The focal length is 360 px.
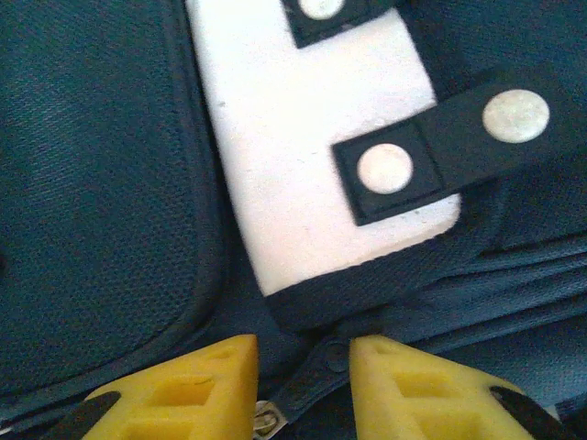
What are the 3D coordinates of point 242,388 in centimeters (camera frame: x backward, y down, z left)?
(-7.5, 3.5, 1.1)

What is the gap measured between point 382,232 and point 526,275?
4.0cm

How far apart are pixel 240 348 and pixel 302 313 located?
0.061ft

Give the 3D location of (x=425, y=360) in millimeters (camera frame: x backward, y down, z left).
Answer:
(-74, 29, -27)

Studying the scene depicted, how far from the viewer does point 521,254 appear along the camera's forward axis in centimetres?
8.9

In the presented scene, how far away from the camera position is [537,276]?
0.092 meters

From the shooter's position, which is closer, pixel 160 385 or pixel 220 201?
pixel 160 385

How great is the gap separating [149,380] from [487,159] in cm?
8.9

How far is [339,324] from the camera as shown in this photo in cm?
9.4

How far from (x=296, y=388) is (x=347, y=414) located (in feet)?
0.054

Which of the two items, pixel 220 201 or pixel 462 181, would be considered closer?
pixel 462 181

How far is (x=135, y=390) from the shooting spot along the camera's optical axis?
0.066 m

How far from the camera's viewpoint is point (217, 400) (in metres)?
0.062

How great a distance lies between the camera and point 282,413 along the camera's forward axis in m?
0.097

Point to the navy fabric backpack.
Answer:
(93,183)

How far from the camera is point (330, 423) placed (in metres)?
0.099

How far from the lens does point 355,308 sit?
0.292 feet

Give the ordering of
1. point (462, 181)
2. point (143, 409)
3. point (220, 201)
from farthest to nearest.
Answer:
point (220, 201) > point (462, 181) > point (143, 409)
